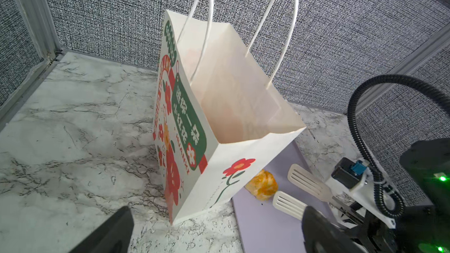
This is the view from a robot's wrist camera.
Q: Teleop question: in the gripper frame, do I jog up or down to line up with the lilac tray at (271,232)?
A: down
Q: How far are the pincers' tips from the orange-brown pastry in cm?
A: 31.7 centimetres
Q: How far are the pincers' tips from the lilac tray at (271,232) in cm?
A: 34.1 centimetres
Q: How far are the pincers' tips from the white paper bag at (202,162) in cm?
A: 6.7 centimetres
